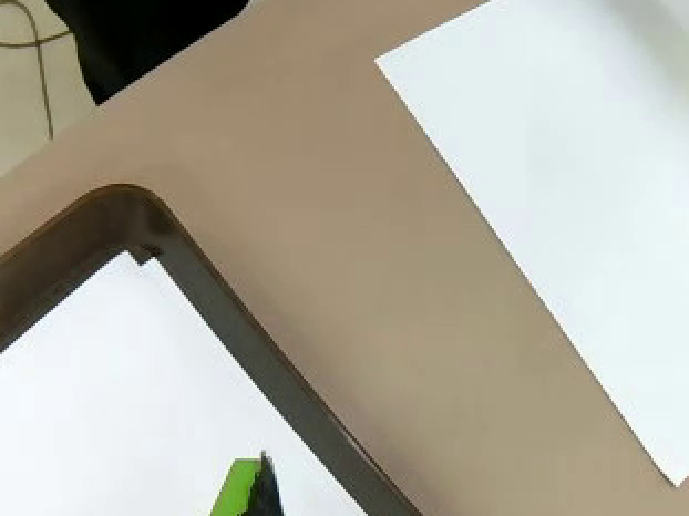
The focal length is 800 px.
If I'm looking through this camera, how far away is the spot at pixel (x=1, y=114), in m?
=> 1.340 m
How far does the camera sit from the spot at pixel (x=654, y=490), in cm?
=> 40.5 cm
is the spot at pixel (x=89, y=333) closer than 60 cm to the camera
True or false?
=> True
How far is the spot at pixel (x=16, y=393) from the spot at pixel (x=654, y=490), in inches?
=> 13.4 in
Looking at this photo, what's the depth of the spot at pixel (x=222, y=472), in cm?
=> 37.6 cm
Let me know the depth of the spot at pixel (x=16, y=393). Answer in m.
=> 0.378 m
